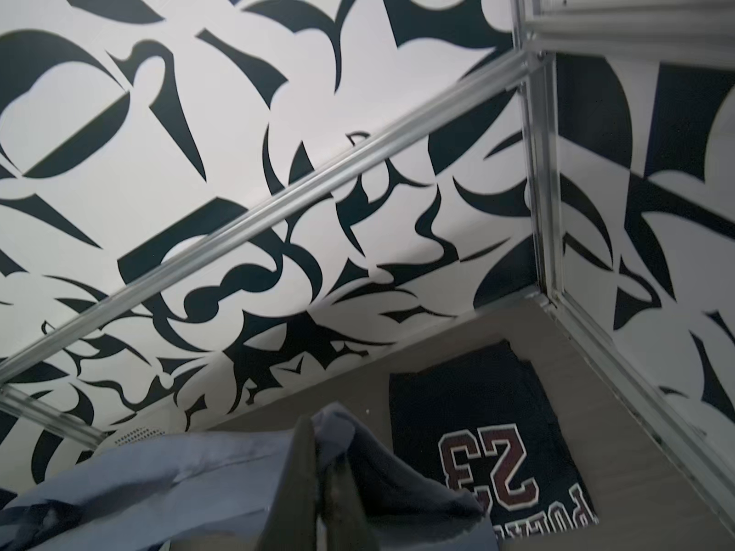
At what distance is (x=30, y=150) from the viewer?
39.0cm

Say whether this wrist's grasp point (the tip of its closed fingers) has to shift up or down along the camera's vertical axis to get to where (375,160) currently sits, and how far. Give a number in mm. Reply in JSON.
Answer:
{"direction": "up", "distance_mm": 212}

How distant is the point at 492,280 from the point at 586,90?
1.164ft

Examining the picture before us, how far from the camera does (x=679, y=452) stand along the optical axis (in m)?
0.441

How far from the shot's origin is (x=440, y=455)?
0.526 meters

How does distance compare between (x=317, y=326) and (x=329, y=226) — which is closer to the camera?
(x=329, y=226)

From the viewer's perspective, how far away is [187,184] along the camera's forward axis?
0.458 meters

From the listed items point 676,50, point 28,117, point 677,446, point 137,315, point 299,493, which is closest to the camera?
point 299,493

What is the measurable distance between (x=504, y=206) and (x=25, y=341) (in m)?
0.973

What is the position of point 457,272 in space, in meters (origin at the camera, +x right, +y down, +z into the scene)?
(0.180, -0.005, 0.649)

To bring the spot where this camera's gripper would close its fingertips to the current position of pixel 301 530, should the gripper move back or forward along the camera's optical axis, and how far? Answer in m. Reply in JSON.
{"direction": "back", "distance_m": 0.035}

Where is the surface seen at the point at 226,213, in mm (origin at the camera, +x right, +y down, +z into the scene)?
(-236, -96, 494)

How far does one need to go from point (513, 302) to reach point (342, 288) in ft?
1.217

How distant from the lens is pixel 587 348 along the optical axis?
0.568 metres

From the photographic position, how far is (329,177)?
475 mm

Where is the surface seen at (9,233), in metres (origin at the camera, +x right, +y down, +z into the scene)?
(-0.575, -0.063, 0.446)

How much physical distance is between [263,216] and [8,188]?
14.48 inches

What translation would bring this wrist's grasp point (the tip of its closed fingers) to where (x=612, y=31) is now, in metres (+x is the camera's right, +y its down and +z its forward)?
(0.243, -0.271, 0.225)

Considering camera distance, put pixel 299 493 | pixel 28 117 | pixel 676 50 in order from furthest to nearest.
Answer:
1. pixel 28 117
2. pixel 676 50
3. pixel 299 493

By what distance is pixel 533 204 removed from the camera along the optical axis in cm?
57.1

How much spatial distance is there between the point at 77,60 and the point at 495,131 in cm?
56.8

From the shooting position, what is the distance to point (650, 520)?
16.10 inches

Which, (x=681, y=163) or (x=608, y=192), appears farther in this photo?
(x=608, y=192)

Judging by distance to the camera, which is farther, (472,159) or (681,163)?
(472,159)

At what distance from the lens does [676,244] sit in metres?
0.373

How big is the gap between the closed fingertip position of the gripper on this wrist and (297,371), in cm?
70.5

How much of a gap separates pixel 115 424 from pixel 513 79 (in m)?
1.124
